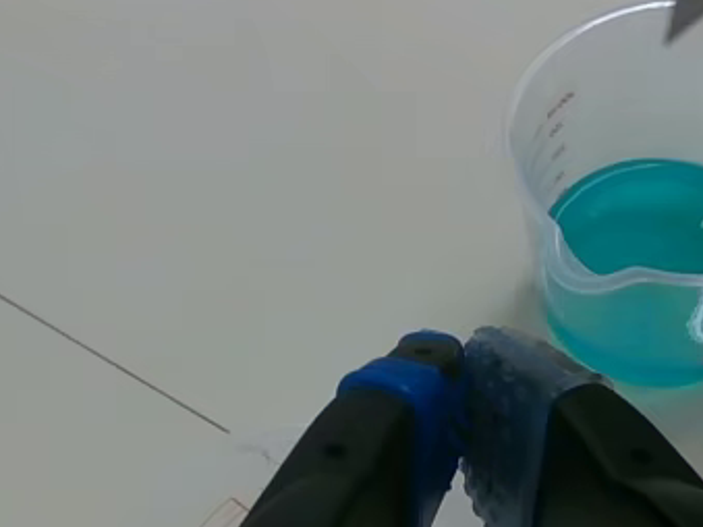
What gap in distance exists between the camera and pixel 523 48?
0.354 meters

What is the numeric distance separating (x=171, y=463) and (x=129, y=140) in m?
0.158

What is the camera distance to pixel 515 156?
0.229 meters

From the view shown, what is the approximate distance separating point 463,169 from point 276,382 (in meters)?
0.112

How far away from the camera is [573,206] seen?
27.8 cm

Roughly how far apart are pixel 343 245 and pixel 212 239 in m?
0.055

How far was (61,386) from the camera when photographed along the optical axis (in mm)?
310

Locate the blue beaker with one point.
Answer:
(691,202)

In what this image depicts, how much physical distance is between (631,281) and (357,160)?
0.162m

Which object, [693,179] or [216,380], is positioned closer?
[693,179]

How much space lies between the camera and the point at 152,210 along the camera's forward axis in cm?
34.8

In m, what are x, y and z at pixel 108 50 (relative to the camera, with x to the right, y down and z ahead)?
(-0.116, -0.102, 0.408)

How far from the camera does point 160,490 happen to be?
279 millimetres

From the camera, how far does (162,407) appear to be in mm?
297

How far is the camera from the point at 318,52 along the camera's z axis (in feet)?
1.241

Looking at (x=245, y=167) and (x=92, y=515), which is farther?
(x=245, y=167)

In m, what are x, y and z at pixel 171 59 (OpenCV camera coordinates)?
(-0.084, -0.095, 0.396)

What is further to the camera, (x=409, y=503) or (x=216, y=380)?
(x=216, y=380)
